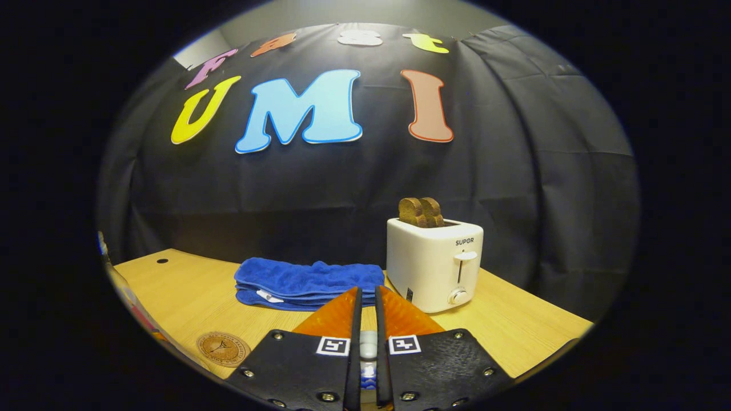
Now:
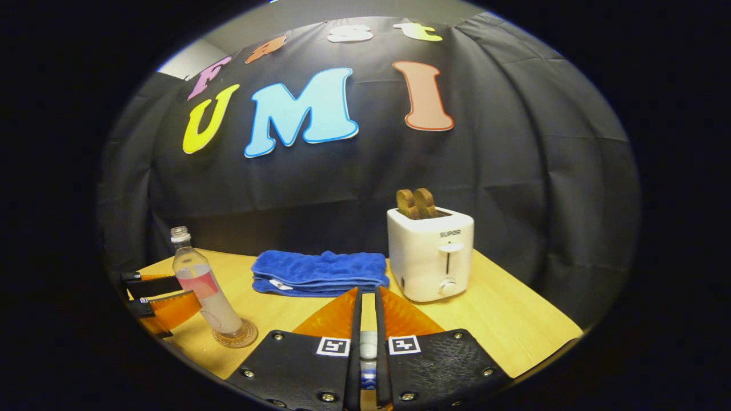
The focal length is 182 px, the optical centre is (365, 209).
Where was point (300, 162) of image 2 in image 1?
[296, 162]
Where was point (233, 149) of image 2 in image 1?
[224, 143]
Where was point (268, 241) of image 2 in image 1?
[252, 247]
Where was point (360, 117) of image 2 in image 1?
[364, 121]
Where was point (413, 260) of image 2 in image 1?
[422, 270]
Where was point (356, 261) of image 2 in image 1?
[353, 273]
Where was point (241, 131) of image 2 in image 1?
[235, 125]
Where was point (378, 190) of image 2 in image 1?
[377, 199]
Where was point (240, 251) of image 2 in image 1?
[221, 256]
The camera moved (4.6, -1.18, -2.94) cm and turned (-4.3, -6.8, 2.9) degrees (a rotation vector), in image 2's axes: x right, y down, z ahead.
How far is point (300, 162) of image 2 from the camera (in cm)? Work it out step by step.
Same point in image 1: (296, 162)
Lens distortion: too large to triangulate
Estimated depth ~ 44.4 cm
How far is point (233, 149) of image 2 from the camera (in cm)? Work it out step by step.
Same point in image 1: (224, 143)
Lens distortion: too large to triangulate
Estimated depth ~ 43.6 cm
